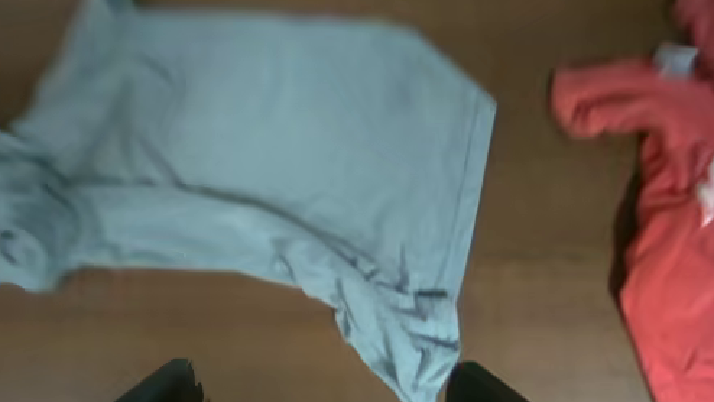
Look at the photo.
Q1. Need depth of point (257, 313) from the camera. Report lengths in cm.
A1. 46.6 cm, roughly.

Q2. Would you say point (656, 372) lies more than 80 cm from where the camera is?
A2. No

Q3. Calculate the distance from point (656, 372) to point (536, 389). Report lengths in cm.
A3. My estimate is 10.2 cm.

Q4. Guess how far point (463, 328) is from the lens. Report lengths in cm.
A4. 44.9 cm, roughly.

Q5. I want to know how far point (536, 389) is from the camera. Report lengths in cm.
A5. It's about 43.0 cm away.

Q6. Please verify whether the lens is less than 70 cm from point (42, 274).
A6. Yes

